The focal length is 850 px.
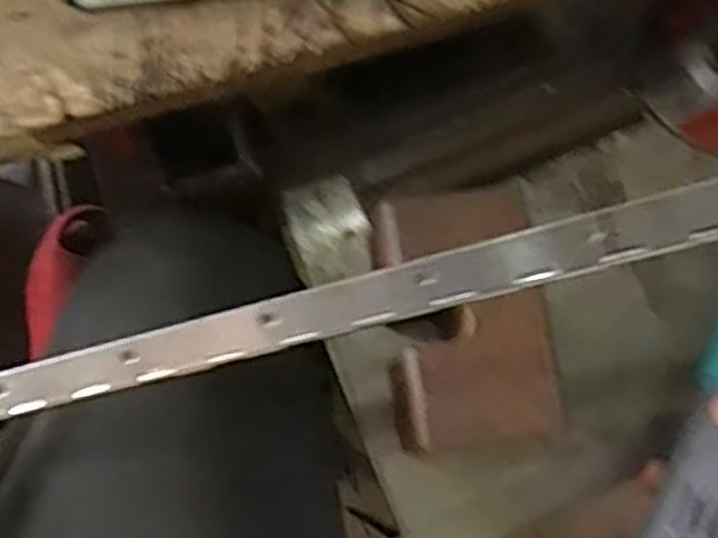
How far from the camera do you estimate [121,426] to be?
307mm

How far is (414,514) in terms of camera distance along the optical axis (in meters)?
0.400

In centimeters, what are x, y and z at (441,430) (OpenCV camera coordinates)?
(3.4, 6.7, 35.1)

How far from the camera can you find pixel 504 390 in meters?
0.356

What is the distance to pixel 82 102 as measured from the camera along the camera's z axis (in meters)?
0.324

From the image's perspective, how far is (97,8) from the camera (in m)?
0.327

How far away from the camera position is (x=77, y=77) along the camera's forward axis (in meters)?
0.324

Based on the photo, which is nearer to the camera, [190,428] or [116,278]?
[190,428]

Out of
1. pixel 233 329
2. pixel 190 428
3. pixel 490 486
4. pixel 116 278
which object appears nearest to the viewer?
pixel 233 329

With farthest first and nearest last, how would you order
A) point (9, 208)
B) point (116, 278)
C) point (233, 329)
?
point (9, 208)
point (116, 278)
point (233, 329)

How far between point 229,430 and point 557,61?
261mm

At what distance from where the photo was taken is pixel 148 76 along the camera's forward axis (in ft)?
1.073

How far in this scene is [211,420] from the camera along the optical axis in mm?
308

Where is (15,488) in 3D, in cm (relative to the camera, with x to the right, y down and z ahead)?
(-12.8, 8.2, 30.8)

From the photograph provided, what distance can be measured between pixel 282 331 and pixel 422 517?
0.569 feet

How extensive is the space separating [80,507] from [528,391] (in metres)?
0.183

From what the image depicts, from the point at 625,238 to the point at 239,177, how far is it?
179mm

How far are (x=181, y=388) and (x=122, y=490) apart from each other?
4.2cm

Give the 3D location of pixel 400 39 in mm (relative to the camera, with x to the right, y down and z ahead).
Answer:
(16, -89, 340)

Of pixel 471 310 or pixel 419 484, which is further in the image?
pixel 419 484

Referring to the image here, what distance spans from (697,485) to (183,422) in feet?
0.659

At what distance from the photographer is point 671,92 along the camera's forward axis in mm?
459
